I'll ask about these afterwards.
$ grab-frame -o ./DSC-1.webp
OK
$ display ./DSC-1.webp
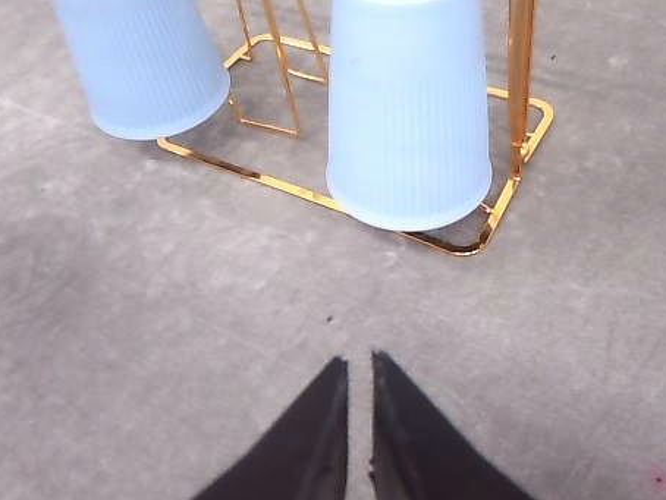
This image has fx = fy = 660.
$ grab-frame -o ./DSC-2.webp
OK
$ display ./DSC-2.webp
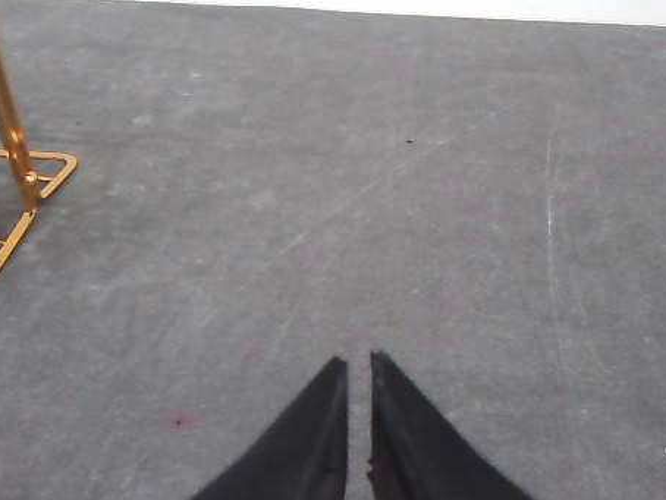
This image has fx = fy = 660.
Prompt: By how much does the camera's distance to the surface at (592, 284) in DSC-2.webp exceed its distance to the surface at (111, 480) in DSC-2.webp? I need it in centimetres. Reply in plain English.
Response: The depth gap between the surface at (111, 480) in DSC-2.webp and the farther surface at (592, 284) in DSC-2.webp is 9.0 centimetres.

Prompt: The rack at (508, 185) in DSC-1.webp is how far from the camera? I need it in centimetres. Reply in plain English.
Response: From the lens, the rack at (508, 185) in DSC-1.webp is about 36.4 centimetres away.

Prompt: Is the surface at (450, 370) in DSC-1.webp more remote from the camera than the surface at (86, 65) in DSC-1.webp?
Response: no

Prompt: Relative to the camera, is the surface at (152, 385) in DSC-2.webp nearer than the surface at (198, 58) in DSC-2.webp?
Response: yes

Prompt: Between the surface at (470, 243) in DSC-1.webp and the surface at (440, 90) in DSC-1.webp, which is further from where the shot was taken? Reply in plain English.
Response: Of the surface at (440, 90) in DSC-1.webp and the surface at (470, 243) in DSC-1.webp, the one farther from the camera is the surface at (470, 243) in DSC-1.webp.

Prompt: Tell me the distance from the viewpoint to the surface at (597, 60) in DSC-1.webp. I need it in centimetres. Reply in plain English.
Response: The photo places the surface at (597, 60) in DSC-1.webp at a depth of 42.3 centimetres.

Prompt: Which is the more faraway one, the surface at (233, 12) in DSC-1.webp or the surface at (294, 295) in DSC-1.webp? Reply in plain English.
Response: From the camera's viewpoint, the farther of the surface at (233, 12) in DSC-1.webp and the surface at (294, 295) in DSC-1.webp is the surface at (233, 12) in DSC-1.webp.

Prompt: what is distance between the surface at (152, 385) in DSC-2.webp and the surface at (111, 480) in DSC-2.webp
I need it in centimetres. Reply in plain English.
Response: A straight line from the surface at (152, 385) in DSC-2.webp to the surface at (111, 480) in DSC-2.webp would be 4.3 centimetres long.

